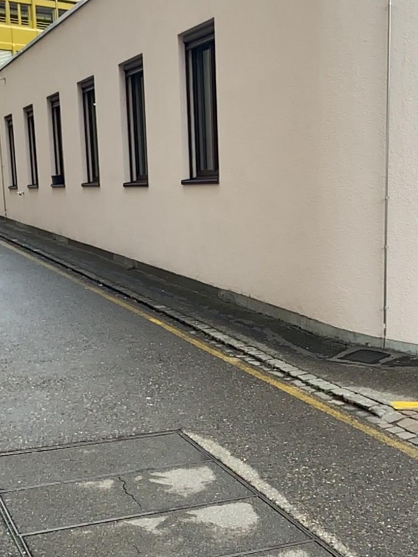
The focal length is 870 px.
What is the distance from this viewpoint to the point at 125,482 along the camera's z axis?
14.1ft

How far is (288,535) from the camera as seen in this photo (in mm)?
3676

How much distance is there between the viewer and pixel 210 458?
4676 mm

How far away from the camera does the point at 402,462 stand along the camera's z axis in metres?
4.61

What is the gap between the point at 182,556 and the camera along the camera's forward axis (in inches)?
137

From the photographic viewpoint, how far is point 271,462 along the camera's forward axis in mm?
4618
